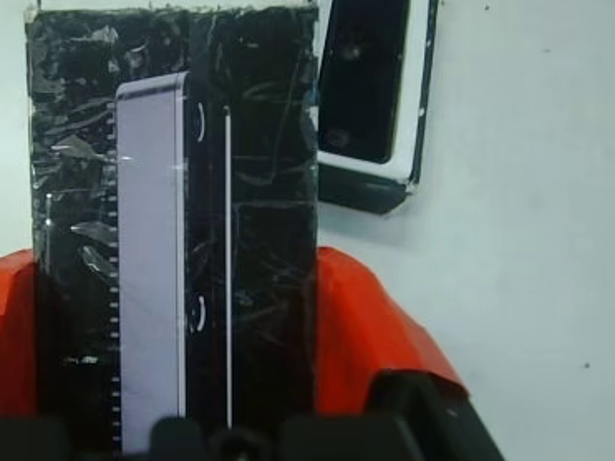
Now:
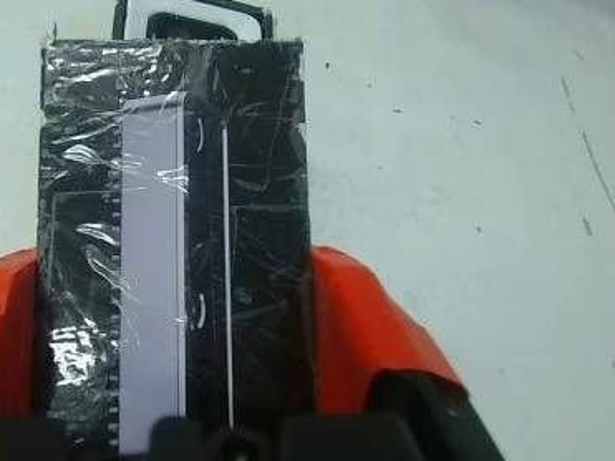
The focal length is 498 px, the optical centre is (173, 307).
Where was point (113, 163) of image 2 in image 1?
moved
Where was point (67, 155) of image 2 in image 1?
moved
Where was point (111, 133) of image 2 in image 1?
moved
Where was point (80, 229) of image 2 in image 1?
moved
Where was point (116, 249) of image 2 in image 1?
moved
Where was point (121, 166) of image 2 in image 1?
moved
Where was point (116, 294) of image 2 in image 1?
moved
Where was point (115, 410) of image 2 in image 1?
moved
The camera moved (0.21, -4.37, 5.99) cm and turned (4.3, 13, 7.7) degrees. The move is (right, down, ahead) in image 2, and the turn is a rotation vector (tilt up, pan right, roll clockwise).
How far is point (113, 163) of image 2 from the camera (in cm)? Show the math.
Same point in image 1: it moved, so can't triangulate
Depth ≈ 11.1 cm
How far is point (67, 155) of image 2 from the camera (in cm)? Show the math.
Same point in image 1: it moved, so can't triangulate
Depth ≈ 11.2 cm
